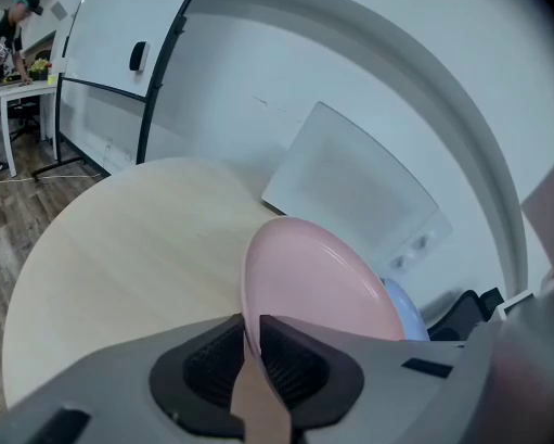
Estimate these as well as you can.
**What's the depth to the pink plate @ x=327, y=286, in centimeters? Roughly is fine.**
19 cm

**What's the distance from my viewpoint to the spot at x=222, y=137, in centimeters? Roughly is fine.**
74 cm

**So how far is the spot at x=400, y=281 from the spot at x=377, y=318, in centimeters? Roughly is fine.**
32 cm

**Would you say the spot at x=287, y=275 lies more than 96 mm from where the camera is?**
yes

